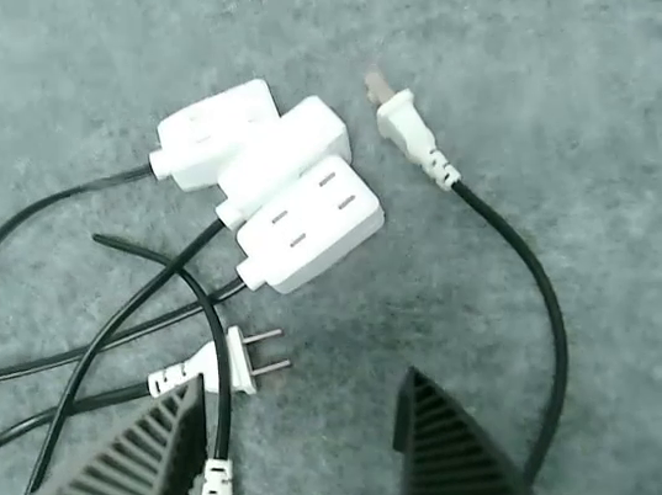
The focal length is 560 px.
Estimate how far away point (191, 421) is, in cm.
11.0
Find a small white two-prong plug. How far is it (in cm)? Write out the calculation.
Location: (400, 123)
Edge pixels: (371, 70), (438, 185)
Apparent span = √((438 - 371)² + (185 - 70)²) = 133 px
Real span ≈ 4.4 cm
Distance = focal length · real span / apparent span = 560 · 4.4 / 133 = 18.5 cm
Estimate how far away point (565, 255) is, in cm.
16.9
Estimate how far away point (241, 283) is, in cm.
18.7
